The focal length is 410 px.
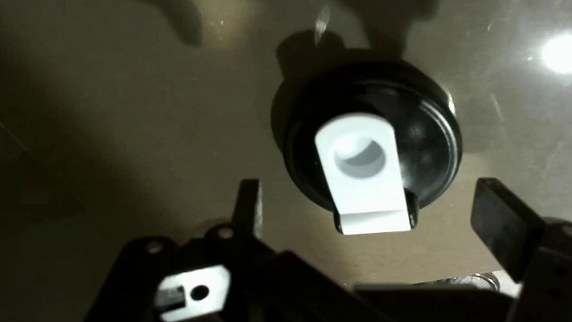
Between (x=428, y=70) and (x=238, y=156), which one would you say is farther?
(x=238, y=156)

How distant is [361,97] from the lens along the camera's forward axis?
0.648 feet

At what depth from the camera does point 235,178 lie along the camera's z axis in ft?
0.911

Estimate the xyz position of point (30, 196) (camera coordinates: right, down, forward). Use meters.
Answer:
(-0.177, 0.024, 0.289)

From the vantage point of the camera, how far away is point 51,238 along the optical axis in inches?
11.52

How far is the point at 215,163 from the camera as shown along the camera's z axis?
0.272 metres

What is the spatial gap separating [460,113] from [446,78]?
22 mm

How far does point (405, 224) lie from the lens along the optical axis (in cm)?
21.0

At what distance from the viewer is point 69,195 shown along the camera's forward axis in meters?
0.315

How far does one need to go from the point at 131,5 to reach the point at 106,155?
11.4 centimetres

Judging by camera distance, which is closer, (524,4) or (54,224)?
(524,4)

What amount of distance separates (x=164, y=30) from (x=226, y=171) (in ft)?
0.322

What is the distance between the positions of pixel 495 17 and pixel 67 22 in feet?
0.721

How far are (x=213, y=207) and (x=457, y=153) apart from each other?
0.559ft

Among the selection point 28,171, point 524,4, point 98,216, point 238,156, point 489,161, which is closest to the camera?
point 524,4

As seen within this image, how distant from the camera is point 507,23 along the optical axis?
0.185 meters

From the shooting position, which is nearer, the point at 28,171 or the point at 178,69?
the point at 178,69

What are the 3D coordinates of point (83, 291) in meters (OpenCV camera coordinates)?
(-0.145, 0.094, 0.299)

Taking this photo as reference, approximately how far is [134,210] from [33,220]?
0.065 metres

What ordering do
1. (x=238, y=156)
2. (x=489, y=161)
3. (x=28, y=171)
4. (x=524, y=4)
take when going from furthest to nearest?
(x=28, y=171)
(x=238, y=156)
(x=489, y=161)
(x=524, y=4)

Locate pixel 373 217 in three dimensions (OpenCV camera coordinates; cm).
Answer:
(4.5, 2.9, 21.1)

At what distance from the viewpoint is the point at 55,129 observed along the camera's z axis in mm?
278

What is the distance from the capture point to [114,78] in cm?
24.4
